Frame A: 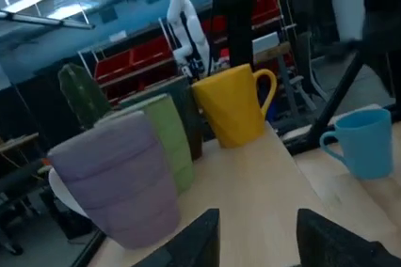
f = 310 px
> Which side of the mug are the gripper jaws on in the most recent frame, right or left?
left
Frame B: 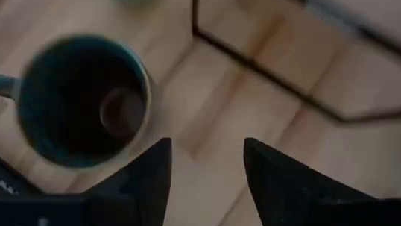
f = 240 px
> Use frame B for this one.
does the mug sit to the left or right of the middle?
left
